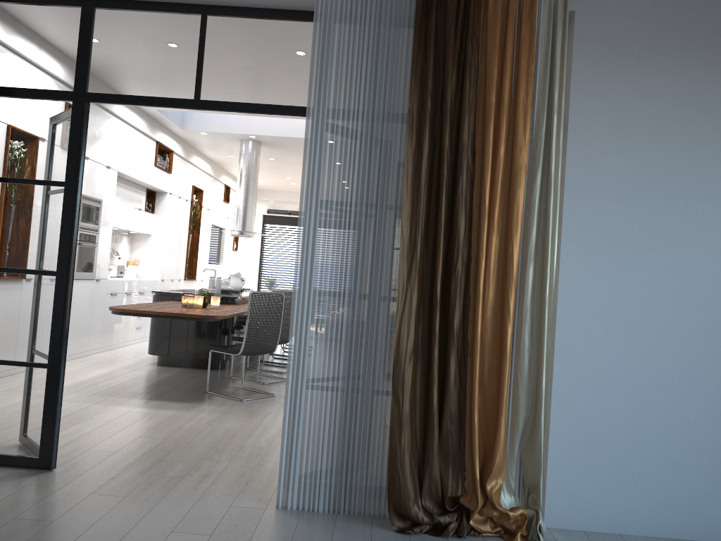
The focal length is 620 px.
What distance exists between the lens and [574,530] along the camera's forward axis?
3.19 meters

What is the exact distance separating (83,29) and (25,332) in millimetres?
1762

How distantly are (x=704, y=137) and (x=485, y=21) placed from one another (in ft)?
4.25

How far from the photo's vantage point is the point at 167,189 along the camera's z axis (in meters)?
10.2

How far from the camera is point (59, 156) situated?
3582mm

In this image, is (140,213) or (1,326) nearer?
(1,326)

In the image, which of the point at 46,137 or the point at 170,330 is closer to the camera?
the point at 46,137

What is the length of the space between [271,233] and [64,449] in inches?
503

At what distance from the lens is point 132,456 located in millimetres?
3854

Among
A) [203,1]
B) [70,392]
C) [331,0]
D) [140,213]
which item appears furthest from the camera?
[140,213]

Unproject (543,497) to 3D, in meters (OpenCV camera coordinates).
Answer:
(0.95, 1.26, 3.23)

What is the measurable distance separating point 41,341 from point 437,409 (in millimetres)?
2257

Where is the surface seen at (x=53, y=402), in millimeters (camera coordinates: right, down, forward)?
(-1725, 835, 3511)

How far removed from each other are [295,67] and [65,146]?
140 centimetres

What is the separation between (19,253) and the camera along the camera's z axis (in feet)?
11.7

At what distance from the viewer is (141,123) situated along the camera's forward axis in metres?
8.81

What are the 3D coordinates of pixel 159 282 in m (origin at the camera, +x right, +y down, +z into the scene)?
(-3.27, 0.47, 10.14)

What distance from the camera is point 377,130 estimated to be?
3289 millimetres

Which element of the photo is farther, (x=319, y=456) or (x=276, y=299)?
(x=276, y=299)

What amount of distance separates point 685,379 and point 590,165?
1.20 meters

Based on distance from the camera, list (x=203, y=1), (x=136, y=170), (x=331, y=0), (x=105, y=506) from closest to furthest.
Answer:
1. (x=105, y=506)
2. (x=331, y=0)
3. (x=203, y=1)
4. (x=136, y=170)

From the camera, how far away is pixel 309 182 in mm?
3263

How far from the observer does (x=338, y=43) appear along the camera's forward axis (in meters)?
3.32
